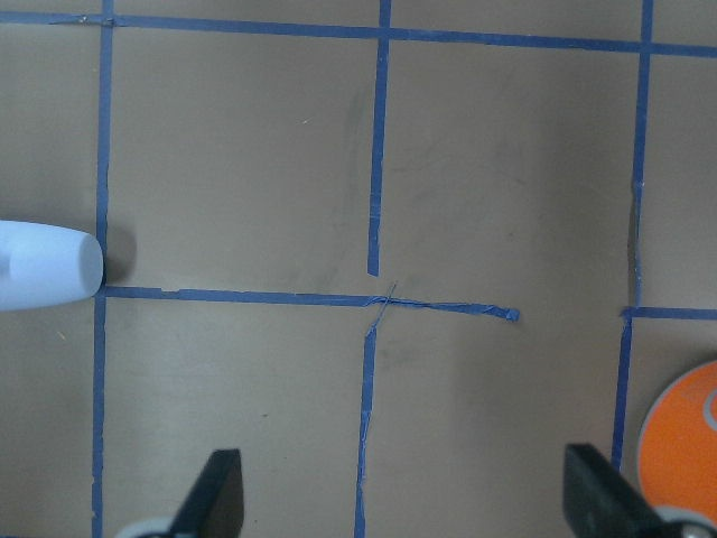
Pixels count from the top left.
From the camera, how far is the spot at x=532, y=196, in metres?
0.469 metres
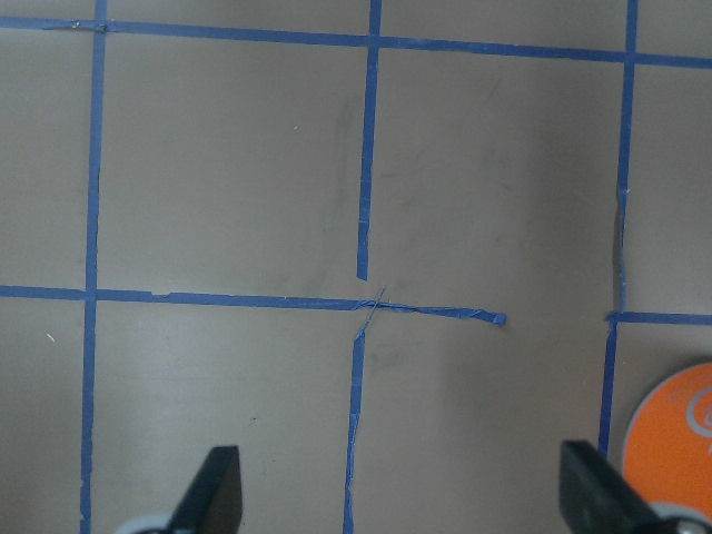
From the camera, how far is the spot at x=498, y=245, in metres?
0.475 metres
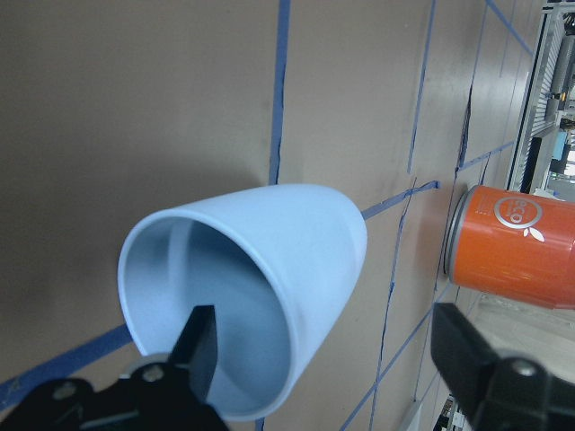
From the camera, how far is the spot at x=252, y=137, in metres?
0.218 metres
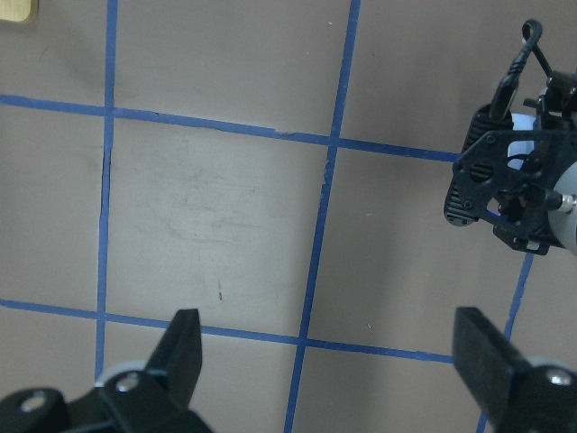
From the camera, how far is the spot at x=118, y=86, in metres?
0.438 metres
